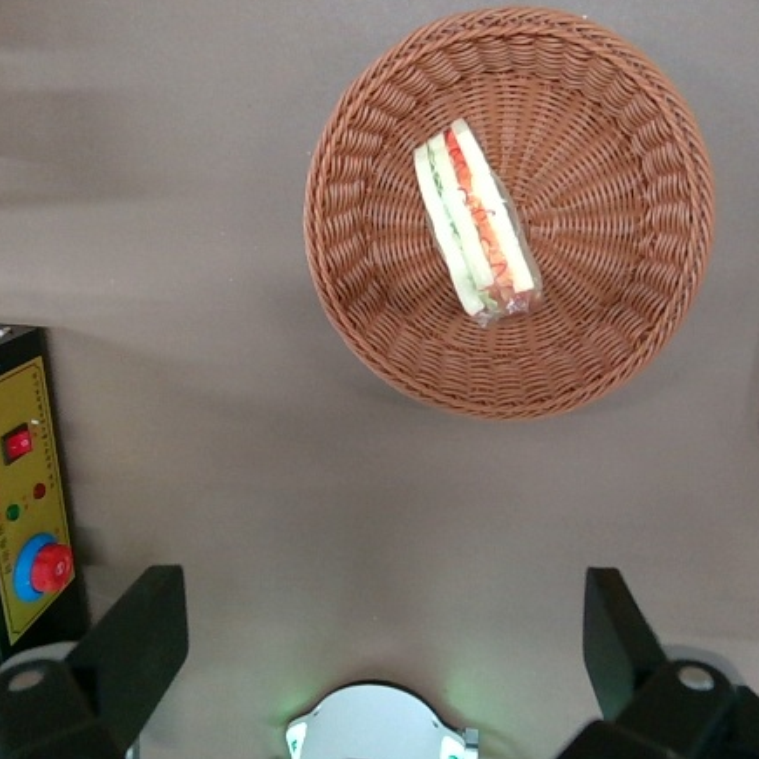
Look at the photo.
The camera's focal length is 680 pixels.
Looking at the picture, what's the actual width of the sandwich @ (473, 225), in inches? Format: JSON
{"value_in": 2.1}
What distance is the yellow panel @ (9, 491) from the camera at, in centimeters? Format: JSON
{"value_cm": 56.2}
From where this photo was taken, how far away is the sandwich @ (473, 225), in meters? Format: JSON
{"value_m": 0.443}
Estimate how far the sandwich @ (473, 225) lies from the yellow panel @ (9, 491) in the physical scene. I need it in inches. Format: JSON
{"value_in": 17.6}
